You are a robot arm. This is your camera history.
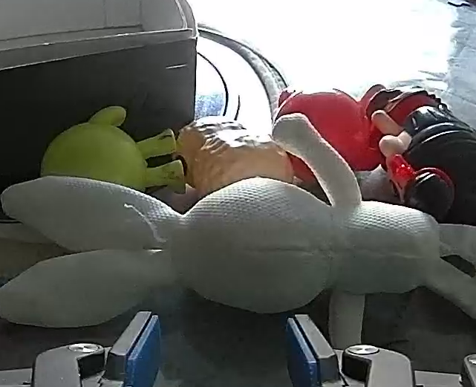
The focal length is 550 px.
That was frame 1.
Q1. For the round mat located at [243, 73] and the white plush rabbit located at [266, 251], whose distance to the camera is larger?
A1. Farther: the round mat

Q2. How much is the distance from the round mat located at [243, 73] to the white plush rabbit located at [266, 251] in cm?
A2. Close to 21.9 cm.

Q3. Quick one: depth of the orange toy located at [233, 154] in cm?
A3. Its depth is about 23.6 cm.

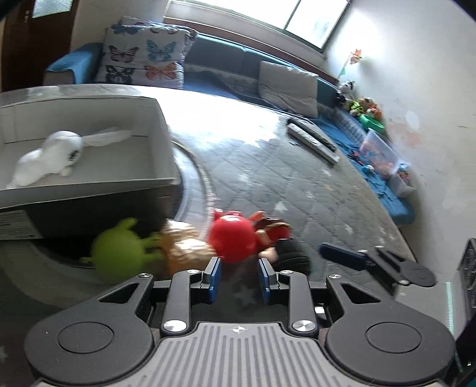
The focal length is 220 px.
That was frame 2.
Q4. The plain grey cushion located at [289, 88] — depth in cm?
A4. Somewhere near 168.8 cm.

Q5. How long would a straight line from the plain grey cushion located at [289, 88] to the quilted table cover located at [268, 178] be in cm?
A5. Estimated: 170.0 cm.

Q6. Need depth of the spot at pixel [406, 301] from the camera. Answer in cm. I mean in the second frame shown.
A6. Looks like 12.7 cm.

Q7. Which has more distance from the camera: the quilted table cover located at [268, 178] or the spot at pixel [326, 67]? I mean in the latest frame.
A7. It would be the spot at pixel [326, 67].

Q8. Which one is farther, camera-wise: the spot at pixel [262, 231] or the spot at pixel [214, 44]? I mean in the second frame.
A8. The farther one is the spot at pixel [214, 44].

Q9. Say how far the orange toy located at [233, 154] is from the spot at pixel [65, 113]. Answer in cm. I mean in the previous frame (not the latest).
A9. They're about 9.0 cm apart.

